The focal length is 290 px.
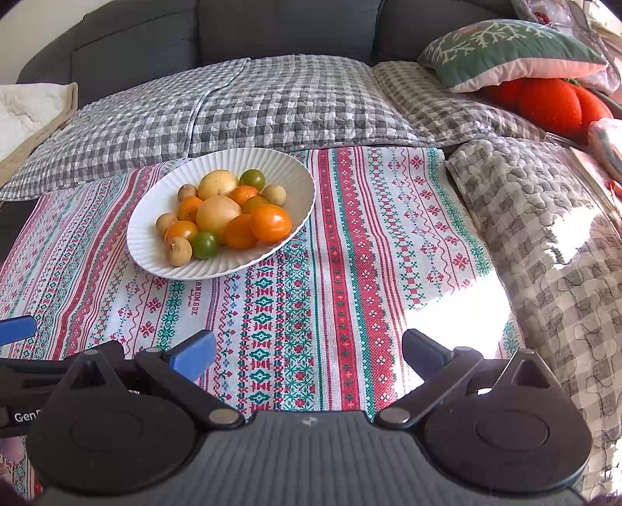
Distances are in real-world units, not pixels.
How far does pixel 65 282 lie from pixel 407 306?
0.41m

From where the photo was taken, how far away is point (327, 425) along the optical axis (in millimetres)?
54

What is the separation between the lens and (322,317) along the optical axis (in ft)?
0.79

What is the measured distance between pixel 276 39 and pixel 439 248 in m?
0.78

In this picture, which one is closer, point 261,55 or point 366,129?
point 366,129

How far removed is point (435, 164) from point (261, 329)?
0.30 m

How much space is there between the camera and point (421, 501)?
0.03 metres

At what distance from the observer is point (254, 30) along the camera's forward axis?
0.64 meters

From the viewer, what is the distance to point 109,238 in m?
0.32

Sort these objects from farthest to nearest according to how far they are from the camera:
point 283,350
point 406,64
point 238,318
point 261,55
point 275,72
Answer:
point 261,55
point 406,64
point 275,72
point 238,318
point 283,350

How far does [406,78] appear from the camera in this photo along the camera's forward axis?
55.6cm

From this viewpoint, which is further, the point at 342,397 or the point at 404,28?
the point at 404,28

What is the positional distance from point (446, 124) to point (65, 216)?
64.5cm

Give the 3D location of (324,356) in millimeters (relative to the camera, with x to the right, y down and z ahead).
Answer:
(12, 71, 216)

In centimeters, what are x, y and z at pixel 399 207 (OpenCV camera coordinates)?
(10.4, -6.5, 31.9)

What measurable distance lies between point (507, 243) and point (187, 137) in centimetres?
47.7

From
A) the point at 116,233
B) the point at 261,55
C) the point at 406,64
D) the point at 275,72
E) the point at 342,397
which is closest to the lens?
the point at 342,397

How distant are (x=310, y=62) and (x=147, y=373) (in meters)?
0.80

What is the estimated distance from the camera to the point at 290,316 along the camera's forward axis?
0.811ft

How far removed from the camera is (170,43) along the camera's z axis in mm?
663

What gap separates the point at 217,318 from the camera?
247 millimetres

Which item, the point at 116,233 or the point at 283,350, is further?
the point at 116,233

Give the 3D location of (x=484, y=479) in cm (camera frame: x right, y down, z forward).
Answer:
(3.0, 3.7, 3.2)
